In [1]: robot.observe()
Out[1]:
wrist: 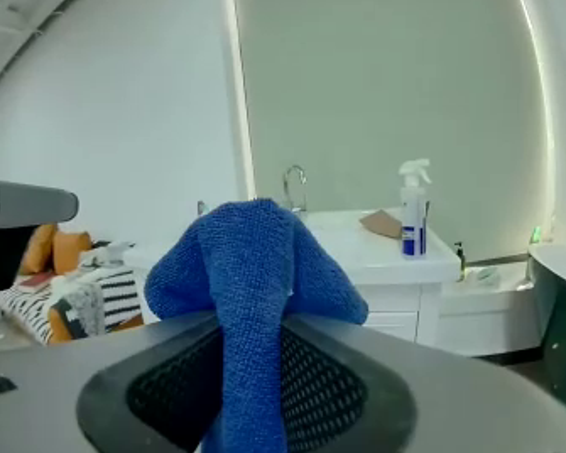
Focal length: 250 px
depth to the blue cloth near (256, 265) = 94 millimeters.
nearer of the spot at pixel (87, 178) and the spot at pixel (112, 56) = The spot at pixel (112, 56).
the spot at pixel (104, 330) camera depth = 1069 millimeters.
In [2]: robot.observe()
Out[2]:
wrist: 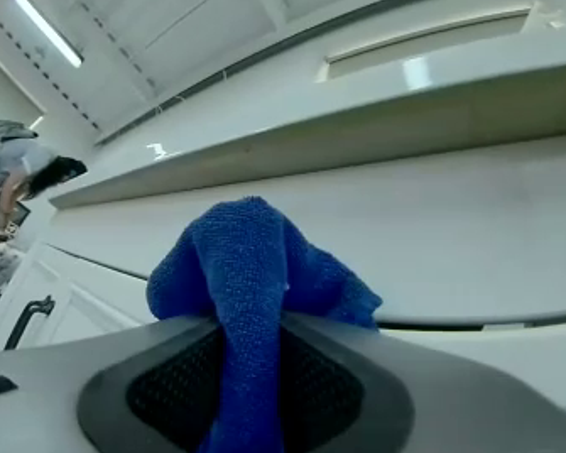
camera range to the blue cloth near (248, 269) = 96 millimeters.
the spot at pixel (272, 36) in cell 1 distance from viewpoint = 1119 millimeters.
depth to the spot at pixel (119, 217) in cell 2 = 280 millimeters.
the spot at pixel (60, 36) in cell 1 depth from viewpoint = 1399 millimeters.
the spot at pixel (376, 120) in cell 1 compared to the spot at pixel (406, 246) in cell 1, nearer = The spot at pixel (406, 246) in cell 1.
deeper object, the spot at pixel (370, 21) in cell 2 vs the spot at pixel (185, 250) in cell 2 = The spot at pixel (370, 21) in cell 2.
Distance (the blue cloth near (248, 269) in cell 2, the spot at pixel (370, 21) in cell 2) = 2177 millimeters.
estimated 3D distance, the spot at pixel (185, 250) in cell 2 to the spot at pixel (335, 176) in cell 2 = 104 millimeters.
